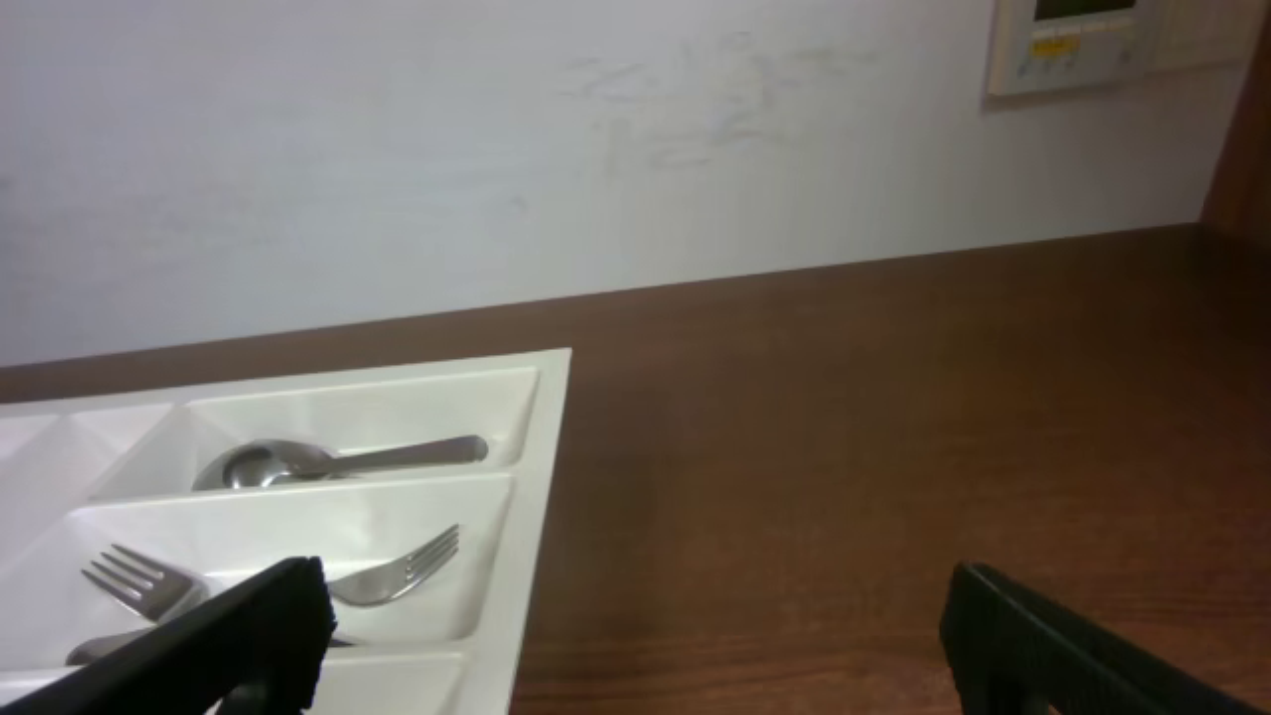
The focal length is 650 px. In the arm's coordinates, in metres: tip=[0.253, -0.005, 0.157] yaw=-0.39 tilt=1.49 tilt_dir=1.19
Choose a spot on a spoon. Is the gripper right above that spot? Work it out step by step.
Spoon: at (267, 463)
Going straight down, the gripper lands: below the picture
Gap right in the picture ~ -0.247 m
Gap up in the picture ~ 0.249 m
Picture right, in the arm's axes = (cos(yaw), sin(yaw)) = (cos(-0.39), sin(-0.39)) = (0.925, -0.380)
Picture up, in the arm's axes = (-sin(yaw), cos(yaw)) = (0.380, 0.925)
Move = gap right * picture right + gap up * picture up = -0.247 * (0.925, -0.380) + 0.249 * (0.380, 0.925) = (-0.134, 0.324) m
Goal = tip + move = (0.253, -0.005) + (-0.134, 0.324) = (0.119, 0.319) m
Length of the move = sqrt((-0.134)**2 + 0.324**2) = 0.351 m
Lined up (within 0.02 m)? 0.351 >= 0.02, so no
